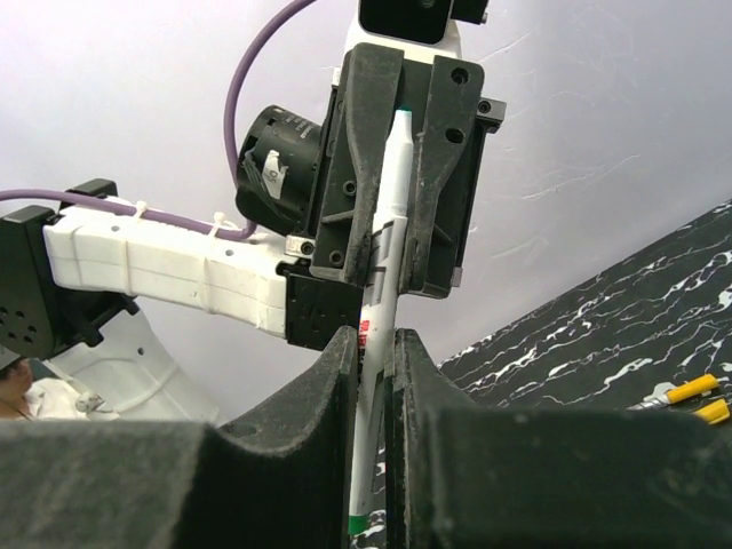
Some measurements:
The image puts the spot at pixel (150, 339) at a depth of 44.7 cm.
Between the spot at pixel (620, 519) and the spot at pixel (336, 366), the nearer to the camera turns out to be the spot at pixel (620, 519).
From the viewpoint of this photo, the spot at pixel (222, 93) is 65.5 cm away.
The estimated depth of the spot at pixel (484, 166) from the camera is 66.0 cm.
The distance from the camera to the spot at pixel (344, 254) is 20.5 cm.
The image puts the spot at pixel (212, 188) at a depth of 70.1 cm.
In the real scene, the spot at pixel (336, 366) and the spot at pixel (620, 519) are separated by 8.2 cm, point to point.
